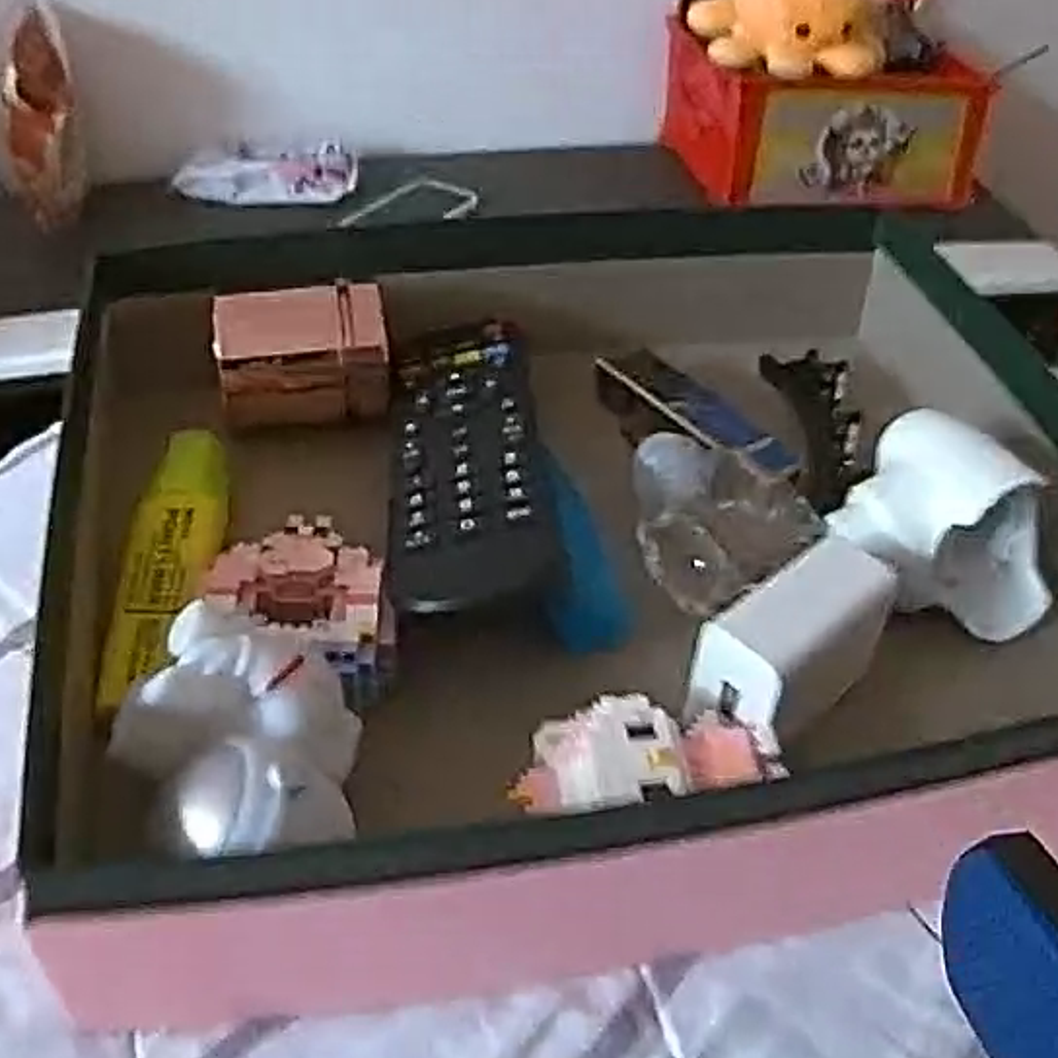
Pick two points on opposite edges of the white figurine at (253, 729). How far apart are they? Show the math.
Real span ≈ 5.3 cm
Endpoints: (111, 729), (358, 729)
Span in pixels = 358 − 111 = 247 px
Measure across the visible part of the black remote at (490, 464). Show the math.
Real span ≈ 4.1 cm
Endpoints: (394, 481), (544, 455)
Span in pixels = √((544 − 394)² + (481 − 455)²) = 152 px
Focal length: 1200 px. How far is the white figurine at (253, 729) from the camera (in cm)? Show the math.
Depth = focal length × real span ÷ span in pixels = 1200 × 5.3 ÷ 247 = 25.7 cm
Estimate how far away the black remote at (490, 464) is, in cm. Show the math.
Depth = focal length × real span ÷ span in pixels = 1200 × 4.1 ÷ 152 = 32.4 cm
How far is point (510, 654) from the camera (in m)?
0.301
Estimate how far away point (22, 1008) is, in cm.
22.7
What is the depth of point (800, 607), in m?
0.267
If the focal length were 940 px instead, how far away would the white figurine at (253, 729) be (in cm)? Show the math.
Depth = focal length × real span ÷ span in pixels = 940 × 5.3 ÷ 247 = 20.2 cm
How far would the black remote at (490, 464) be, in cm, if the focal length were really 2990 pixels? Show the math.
Depth = focal length × real span ÷ span in pixels = 2990 × 4.1 ÷ 152 = 80.7 cm
